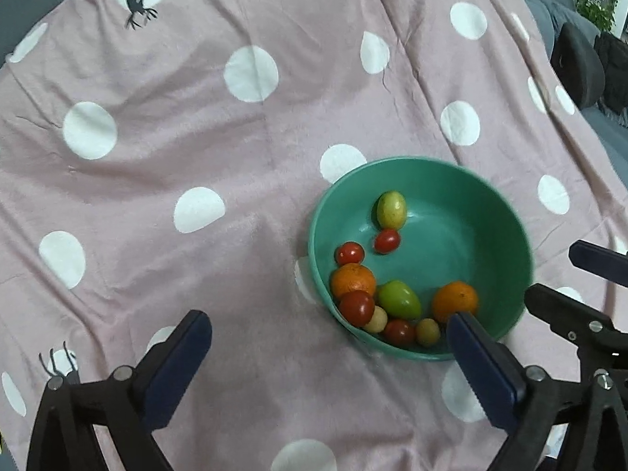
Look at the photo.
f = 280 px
gripper opening for the green fruit near (399, 298) (cm): 3.1
the pink cloth near (238, 160) camera depth (cm): 34.0
more distant: the yellow-green fruit near (390, 209) or the green fruit near (399, 298): yellow-green fruit
viewer distance to the green bowl near (493, 212) (cm): 26.4
